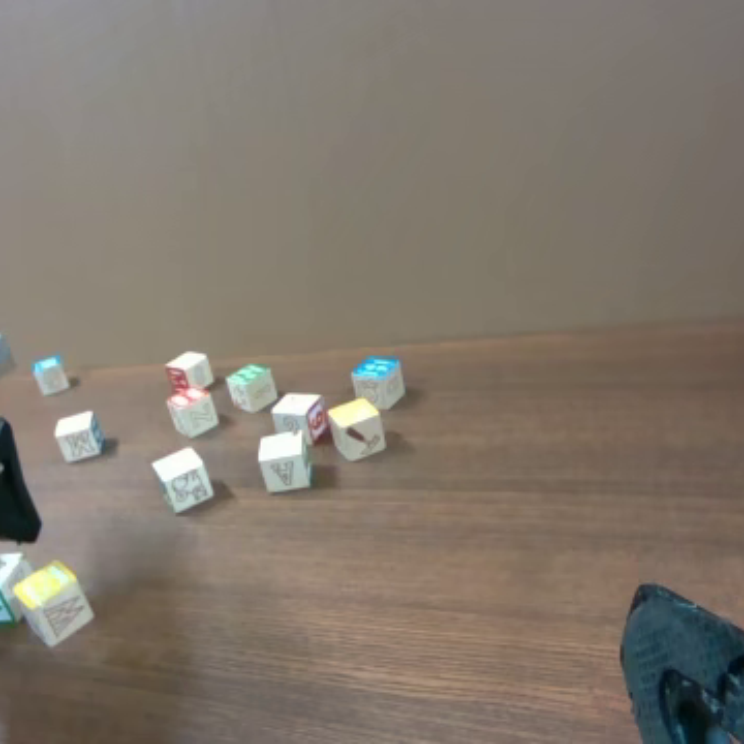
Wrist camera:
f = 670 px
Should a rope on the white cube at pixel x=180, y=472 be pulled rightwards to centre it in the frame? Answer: yes
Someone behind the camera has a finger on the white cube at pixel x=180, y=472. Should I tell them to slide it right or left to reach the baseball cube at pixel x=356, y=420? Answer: right
